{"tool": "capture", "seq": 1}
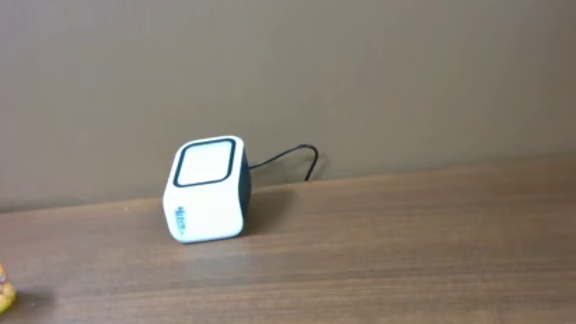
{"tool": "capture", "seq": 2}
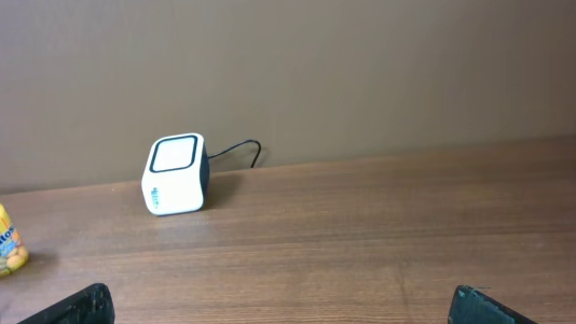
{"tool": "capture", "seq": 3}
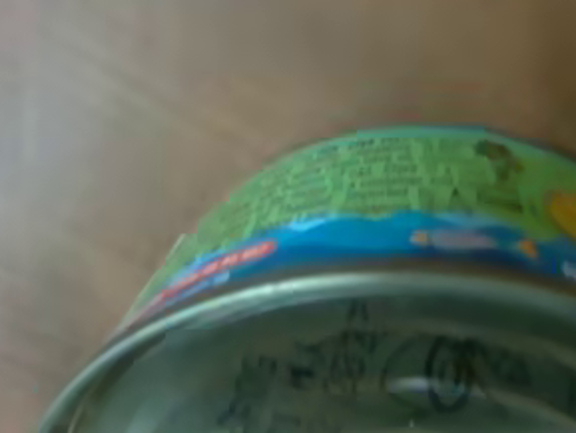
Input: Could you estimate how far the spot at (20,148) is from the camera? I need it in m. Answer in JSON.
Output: {"result_m": 0.085}
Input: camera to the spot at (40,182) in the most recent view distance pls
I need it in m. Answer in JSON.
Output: {"result_m": 0.087}
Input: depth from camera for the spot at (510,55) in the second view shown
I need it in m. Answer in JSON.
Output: {"result_m": 0.551}
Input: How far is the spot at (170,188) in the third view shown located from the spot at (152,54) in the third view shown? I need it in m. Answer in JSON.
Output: {"result_m": 0.016}
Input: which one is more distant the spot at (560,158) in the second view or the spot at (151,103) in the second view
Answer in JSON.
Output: {"result": "spot at (151,103) in the second view"}
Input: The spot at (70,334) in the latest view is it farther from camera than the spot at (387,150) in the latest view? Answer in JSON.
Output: {"result": true}
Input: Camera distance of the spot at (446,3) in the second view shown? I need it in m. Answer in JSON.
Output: {"result_m": 0.529}
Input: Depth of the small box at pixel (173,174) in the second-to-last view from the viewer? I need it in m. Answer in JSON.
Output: {"result_m": 0.513}
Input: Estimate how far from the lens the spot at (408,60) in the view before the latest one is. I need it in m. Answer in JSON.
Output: {"result_m": 0.566}
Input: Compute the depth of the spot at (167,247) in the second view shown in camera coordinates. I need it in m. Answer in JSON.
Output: {"result_m": 0.450}
